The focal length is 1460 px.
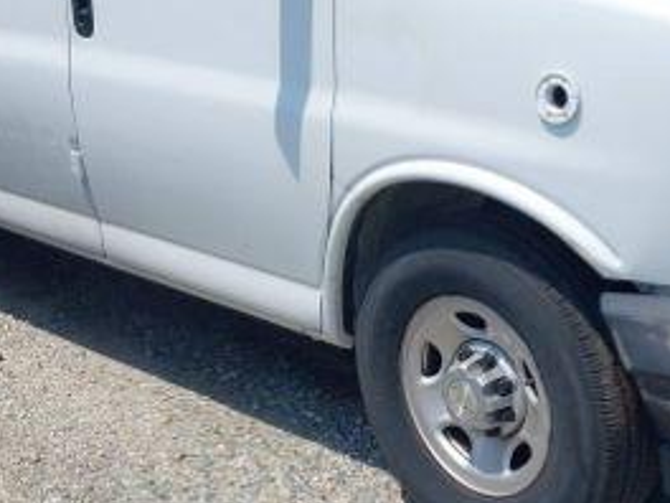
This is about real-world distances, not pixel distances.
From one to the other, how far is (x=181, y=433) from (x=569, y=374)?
5.27ft

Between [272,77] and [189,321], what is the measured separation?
5.74 ft

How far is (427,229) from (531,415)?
492mm

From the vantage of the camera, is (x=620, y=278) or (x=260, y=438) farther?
(x=260, y=438)

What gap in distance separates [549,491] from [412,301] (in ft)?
1.79

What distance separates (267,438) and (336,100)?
3.94 feet

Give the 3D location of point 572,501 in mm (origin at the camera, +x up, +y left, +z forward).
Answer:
(-547, -521, 3206)

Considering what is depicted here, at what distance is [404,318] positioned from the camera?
3.50 metres

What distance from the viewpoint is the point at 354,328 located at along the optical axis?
3757 mm

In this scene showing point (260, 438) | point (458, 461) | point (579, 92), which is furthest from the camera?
point (260, 438)

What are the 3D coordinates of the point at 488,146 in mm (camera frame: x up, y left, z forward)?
(229, -334, 3159)

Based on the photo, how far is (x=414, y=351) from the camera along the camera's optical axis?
3.53 m

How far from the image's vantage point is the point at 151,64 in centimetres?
404

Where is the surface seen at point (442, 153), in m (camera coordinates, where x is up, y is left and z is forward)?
(0.22, -0.24, 3.25)

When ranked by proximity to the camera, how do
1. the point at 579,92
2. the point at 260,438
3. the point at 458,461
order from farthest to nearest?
1. the point at 260,438
2. the point at 458,461
3. the point at 579,92

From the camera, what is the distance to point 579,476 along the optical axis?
317cm

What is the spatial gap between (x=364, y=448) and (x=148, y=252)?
843mm

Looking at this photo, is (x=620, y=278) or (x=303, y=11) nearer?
(x=620, y=278)

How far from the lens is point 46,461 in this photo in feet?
14.0

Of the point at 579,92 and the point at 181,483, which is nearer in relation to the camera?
the point at 579,92

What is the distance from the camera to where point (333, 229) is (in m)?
3.61

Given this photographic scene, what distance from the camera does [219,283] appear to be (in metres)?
4.05

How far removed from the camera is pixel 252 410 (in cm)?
448
